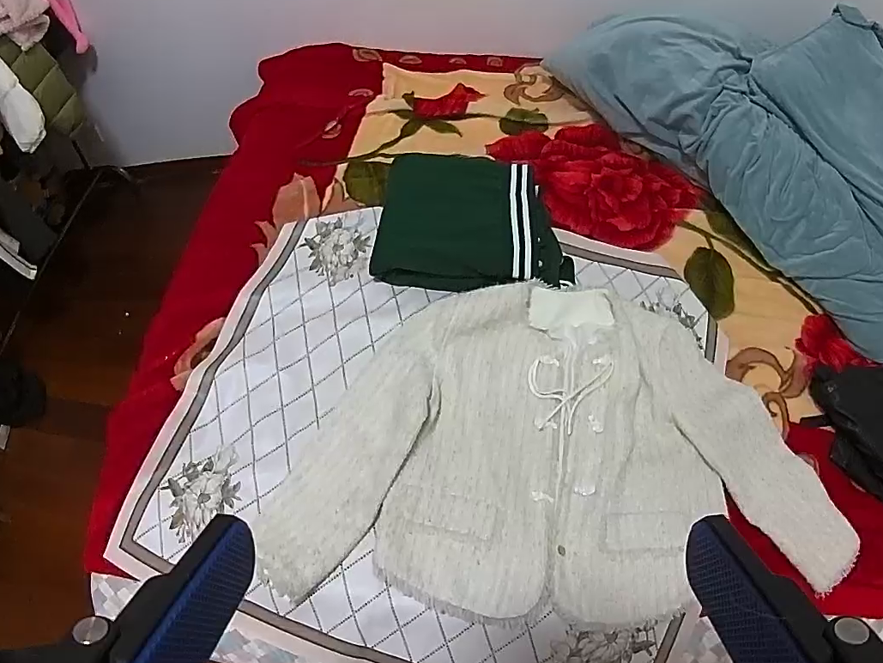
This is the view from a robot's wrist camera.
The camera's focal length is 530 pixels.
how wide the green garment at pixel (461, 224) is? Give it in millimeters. 304 mm.
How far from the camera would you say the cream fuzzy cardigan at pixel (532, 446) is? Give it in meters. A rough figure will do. 0.77 m.
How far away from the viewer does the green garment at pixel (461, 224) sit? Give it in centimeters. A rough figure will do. 89 cm.
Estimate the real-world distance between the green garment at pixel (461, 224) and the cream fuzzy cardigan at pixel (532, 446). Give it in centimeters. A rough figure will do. 40 cm.
